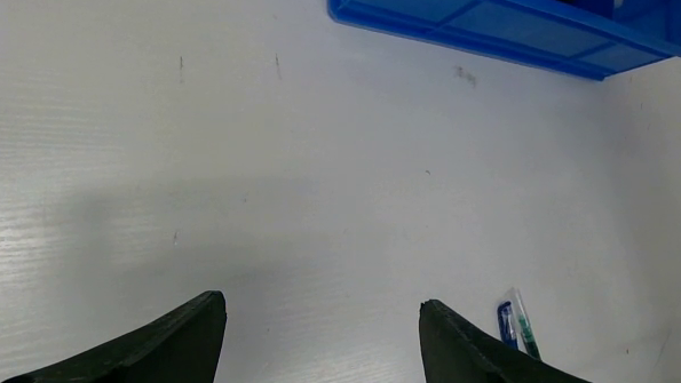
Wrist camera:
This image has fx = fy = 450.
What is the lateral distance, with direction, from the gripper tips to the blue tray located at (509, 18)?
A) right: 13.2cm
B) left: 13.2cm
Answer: A
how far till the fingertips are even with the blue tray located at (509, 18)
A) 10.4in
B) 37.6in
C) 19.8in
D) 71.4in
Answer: A
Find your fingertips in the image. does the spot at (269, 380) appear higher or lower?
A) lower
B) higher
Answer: A
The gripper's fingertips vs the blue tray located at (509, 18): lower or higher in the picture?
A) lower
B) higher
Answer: A
